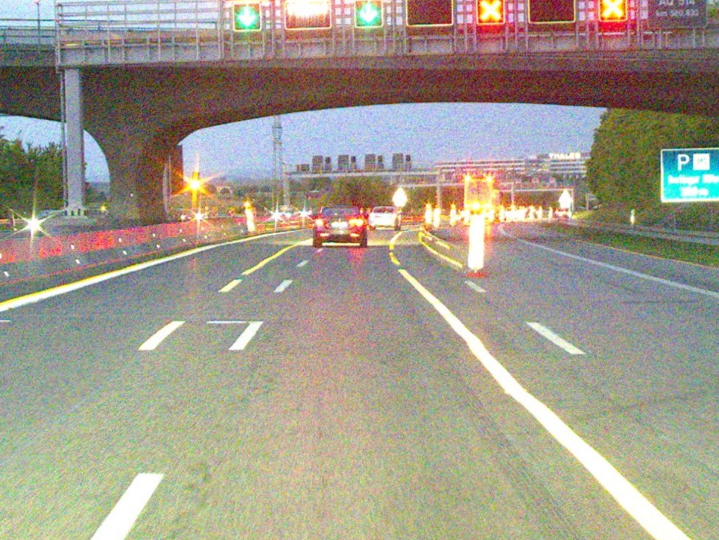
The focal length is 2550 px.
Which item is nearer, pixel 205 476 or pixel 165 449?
pixel 205 476

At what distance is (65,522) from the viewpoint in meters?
12.1

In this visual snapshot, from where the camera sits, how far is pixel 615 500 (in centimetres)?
1314

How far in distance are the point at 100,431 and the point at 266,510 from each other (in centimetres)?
453

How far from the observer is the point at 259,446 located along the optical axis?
15941 mm

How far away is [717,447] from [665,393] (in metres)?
4.42

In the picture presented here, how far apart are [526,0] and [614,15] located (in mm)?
2639

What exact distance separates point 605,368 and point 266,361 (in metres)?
3.22

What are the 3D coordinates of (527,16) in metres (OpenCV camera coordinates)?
(4.95, -7.41, 75.13)

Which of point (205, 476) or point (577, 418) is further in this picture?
point (577, 418)

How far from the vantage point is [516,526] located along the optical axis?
1207cm

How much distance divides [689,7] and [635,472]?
61911 millimetres

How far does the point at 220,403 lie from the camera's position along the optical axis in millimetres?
19339

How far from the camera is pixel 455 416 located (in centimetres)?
1817

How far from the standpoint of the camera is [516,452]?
50.8 feet

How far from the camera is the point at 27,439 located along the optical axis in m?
16.4

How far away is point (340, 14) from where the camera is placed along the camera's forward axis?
75.6 m

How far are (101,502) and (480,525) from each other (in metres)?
2.06

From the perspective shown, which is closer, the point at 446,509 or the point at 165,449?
the point at 446,509

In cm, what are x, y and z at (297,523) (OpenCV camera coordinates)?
(-29, 118, 1201)

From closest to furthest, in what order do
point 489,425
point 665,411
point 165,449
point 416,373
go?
point 165,449 < point 489,425 < point 665,411 < point 416,373

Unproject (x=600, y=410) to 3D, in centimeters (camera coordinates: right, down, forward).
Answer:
(176, 102, 1866)

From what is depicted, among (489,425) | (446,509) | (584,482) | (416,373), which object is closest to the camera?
(446,509)
